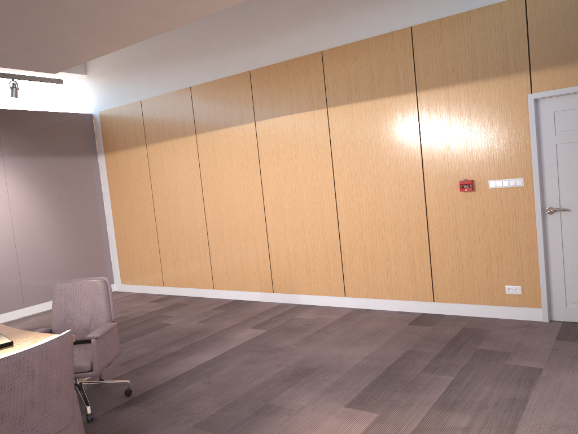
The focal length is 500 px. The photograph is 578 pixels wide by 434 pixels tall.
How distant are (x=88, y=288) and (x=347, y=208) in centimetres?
299

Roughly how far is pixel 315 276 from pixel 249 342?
57.8 inches

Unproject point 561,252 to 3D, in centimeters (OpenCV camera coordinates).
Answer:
(255, 33, 468)

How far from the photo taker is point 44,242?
7674 millimetres

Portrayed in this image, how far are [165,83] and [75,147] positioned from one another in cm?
203

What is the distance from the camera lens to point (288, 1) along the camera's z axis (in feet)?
19.7

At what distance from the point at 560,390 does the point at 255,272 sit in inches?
162

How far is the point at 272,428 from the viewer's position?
327 cm

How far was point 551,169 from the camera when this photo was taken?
464 centimetres

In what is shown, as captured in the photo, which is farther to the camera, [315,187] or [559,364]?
[315,187]

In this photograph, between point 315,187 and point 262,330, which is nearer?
point 262,330

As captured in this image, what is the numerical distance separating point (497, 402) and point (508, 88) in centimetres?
291

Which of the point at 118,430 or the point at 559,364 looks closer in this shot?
the point at 118,430

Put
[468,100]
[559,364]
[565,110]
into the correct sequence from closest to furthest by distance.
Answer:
1. [559,364]
2. [565,110]
3. [468,100]

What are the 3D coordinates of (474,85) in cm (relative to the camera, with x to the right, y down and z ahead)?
(182, -129, 489)

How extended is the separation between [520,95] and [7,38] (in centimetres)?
468

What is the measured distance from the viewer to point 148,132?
767 cm

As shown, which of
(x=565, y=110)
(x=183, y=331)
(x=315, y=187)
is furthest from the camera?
(x=315, y=187)

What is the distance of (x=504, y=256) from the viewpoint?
493cm

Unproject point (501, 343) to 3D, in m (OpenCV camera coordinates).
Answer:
(1.85, 1.10, 4.35)

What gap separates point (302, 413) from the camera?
3.43 meters

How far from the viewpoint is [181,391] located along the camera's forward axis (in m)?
4.02

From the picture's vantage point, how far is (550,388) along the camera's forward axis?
3.42 meters
